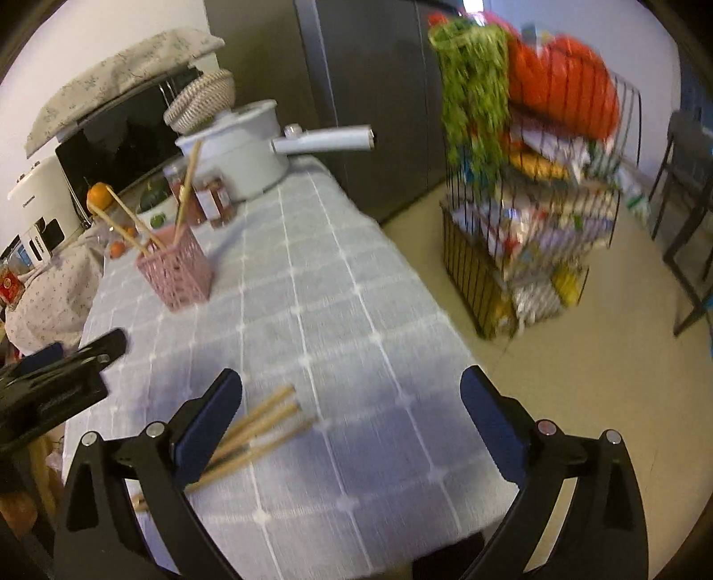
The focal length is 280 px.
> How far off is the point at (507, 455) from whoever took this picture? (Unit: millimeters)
Approximately 63 mm.
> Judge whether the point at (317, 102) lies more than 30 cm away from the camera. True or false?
true
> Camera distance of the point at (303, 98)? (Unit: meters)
It's about 0.568 m away.
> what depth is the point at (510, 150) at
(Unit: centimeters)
29.4 cm, roughly.
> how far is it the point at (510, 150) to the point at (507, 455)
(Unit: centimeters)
~38.0 cm
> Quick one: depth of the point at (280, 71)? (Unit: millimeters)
Roughly 538 mm.
